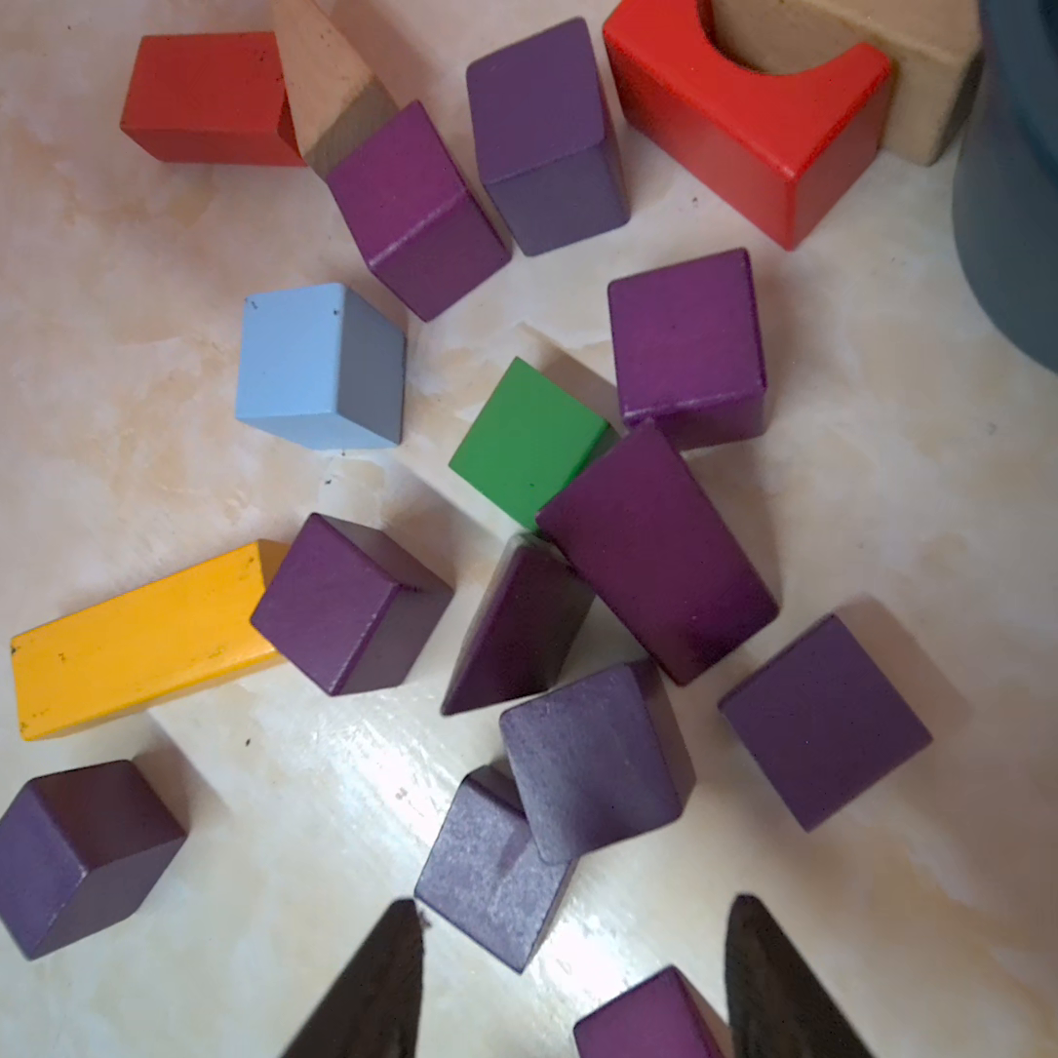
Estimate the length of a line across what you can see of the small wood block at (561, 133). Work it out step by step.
Real size ≈ 3.0 cm
Edge pixels: (477, 155), (610, 122)
Apparent size = √((610 − 477)² + (155 − 122)²) = 137 px
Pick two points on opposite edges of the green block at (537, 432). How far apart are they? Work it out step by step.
Real size ≈ 2.9 cm
Edge pixels: (489, 497), (567, 393)
Apparent size = √((567 − 489)² + (497 − 393)²) = 130 px
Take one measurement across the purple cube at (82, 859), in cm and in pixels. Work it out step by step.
Real size ≈ 4.4 cm
Edge pixels: (32, 779), (120, 919)
Apparent size = √((120 − 32)² + (919 − 779)²) = 165 px
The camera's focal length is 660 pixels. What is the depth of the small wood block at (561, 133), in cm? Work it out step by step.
Depth = focal length × real size / apparent size = 660 × 3.0 / 137 = 14.5 cm
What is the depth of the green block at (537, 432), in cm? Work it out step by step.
Depth = focal length × real size / apparent size = 660 × 2.9 / 130 = 14.7 cm
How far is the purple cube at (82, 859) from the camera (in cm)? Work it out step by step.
Depth = focal length × real size / apparent size = 660 × 4.4 / 165 = 17.6 cm
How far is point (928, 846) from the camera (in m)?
0.138
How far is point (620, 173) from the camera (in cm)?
15.6
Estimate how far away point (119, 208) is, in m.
0.218
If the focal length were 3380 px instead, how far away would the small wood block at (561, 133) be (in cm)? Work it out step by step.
Depth = focal length × real size / apparent size = 3380 × 3.0 / 137 = 74.0 cm
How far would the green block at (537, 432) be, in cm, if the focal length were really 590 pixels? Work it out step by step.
Depth = focal length × real size / apparent size = 590 × 2.9 / 130 = 13.2 cm
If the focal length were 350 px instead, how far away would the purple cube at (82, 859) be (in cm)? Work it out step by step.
Depth = focal length × real size / apparent size = 350 × 4.4 / 165 = 9.3 cm
